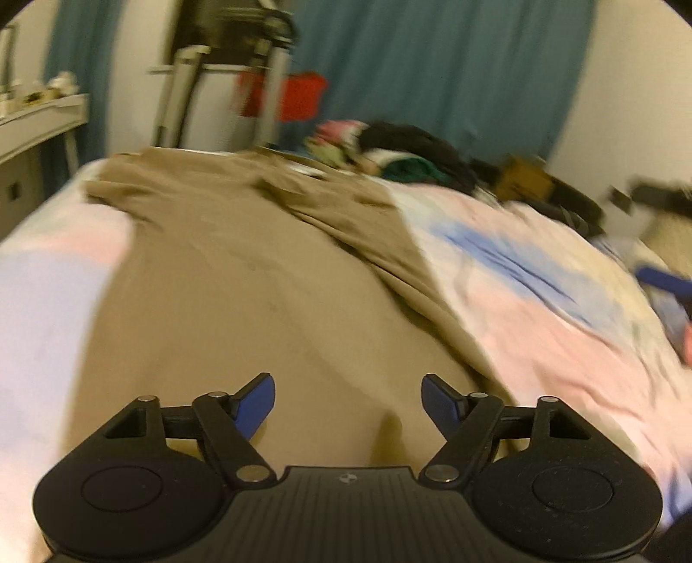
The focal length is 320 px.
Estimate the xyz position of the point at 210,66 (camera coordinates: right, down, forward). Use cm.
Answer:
(-69.9, -115.2, 118.2)

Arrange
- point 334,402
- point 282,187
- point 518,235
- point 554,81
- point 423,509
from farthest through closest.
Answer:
1. point 554,81
2. point 518,235
3. point 282,187
4. point 334,402
5. point 423,509

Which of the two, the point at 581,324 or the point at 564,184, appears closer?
the point at 581,324

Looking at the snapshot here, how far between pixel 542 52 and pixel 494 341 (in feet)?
6.748

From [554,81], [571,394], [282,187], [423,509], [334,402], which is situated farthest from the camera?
[554,81]

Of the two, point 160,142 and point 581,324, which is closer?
point 581,324

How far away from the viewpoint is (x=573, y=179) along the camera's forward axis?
1.632m

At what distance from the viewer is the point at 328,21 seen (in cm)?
110.6

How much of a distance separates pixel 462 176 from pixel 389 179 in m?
0.354

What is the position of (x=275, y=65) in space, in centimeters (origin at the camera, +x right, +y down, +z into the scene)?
(-24.7, -75.9, 82.9)

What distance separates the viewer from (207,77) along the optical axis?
47.79 inches

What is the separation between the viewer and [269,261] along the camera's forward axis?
31.3 centimetres

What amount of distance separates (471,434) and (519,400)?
10.04 inches

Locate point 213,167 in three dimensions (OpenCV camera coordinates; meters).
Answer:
(-0.202, -0.192, 0.417)

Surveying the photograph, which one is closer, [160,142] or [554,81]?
[160,142]

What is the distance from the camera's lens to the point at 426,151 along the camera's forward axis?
1230 millimetres

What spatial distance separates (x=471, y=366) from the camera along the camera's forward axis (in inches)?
11.19

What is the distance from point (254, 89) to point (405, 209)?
2.650 feet

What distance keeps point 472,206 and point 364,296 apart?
19.32 inches

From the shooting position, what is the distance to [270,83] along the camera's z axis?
87.0cm

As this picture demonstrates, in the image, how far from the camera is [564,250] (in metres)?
0.664

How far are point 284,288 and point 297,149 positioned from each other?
4.344 ft

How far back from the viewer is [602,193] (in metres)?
1.415
